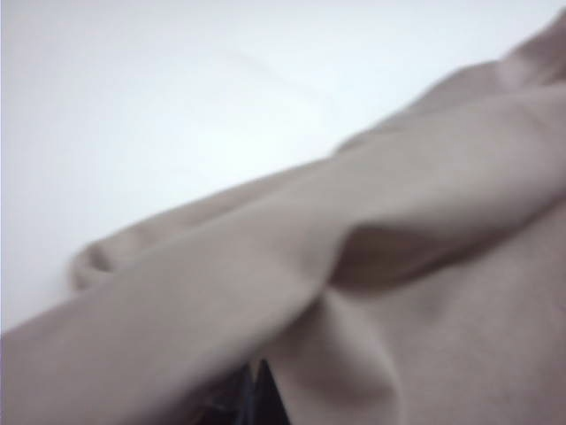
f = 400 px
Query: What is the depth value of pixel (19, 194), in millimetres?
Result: 144
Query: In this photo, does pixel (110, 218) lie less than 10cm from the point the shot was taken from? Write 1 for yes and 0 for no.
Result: 0
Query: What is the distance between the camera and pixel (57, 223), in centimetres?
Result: 15
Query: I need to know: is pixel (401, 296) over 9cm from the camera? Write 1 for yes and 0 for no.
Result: 1
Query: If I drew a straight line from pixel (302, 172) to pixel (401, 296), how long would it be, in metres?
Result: 0.08
